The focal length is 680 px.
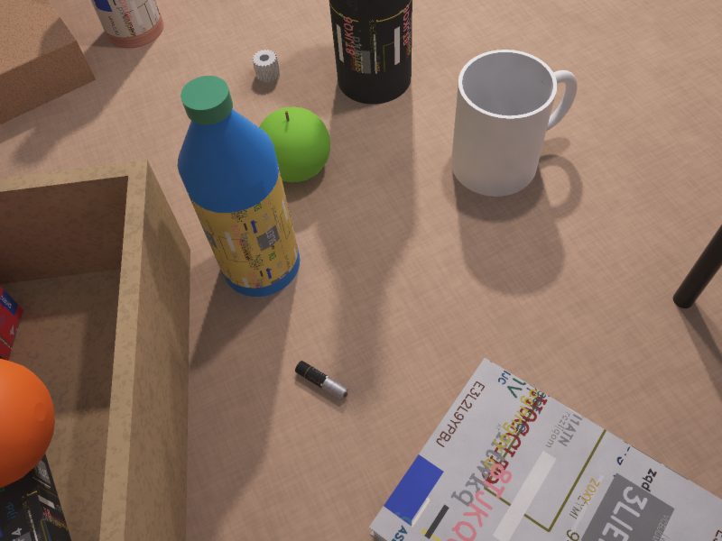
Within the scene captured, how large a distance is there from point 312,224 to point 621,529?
0.343 meters

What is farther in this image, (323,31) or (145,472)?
(323,31)

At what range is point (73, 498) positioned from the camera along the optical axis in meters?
0.492

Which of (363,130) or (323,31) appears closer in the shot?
(363,130)

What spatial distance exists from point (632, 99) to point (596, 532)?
42.3 centimetres

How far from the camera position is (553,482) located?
461 millimetres

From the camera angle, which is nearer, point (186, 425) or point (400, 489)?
point (400, 489)

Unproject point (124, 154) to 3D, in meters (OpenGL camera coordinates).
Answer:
(-0.230, 0.113, -0.669)

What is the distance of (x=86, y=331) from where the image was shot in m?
0.564

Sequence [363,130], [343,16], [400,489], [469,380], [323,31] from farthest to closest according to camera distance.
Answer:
[323,31] > [363,130] > [343,16] > [469,380] > [400,489]

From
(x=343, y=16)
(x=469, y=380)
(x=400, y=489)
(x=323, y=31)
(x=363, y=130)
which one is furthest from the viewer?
(x=323, y=31)

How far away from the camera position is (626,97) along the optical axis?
67.3cm

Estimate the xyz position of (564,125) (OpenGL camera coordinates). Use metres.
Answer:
(0.196, 0.139, -0.658)

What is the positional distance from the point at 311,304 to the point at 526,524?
0.237 metres

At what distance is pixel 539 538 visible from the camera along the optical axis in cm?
44.3

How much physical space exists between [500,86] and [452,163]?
0.080 metres

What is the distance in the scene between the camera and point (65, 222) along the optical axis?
53.2 centimetres

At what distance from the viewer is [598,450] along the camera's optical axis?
0.471 m

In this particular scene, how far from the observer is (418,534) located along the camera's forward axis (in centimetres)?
44.8

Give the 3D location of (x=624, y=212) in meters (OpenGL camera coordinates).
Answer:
(0.231, 0.051, -0.601)

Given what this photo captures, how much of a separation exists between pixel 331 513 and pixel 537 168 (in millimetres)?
357

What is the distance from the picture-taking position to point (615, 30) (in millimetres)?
725

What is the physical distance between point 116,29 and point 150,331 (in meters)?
0.422
